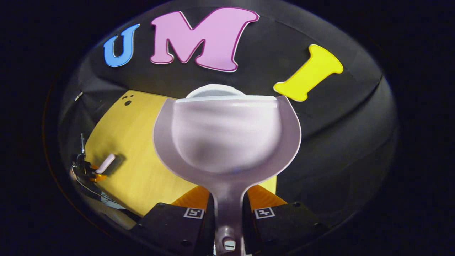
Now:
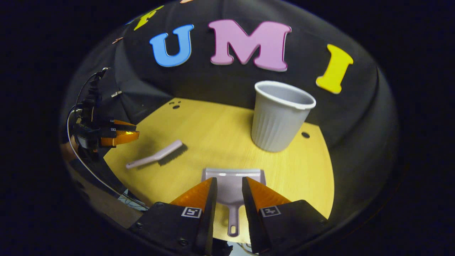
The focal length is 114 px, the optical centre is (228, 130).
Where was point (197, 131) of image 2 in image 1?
[141, 138]
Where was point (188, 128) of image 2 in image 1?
[134, 133]
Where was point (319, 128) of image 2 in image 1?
hidden
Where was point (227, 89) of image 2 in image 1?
[173, 85]
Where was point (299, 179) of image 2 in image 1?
hidden
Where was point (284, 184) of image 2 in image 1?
hidden
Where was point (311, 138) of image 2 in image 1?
hidden
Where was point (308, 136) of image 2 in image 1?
hidden
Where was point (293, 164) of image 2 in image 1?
hidden
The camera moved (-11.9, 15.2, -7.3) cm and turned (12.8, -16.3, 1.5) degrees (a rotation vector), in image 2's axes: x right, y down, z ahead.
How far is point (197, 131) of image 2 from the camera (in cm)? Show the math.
In image 1: (141, 138)
Lens distortion: too large to triangulate
Estimated depth: about 59.0 cm
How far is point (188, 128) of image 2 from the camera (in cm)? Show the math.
In image 1: (134, 133)
Lens distortion: too large to triangulate
Estimated depth: about 61.3 cm
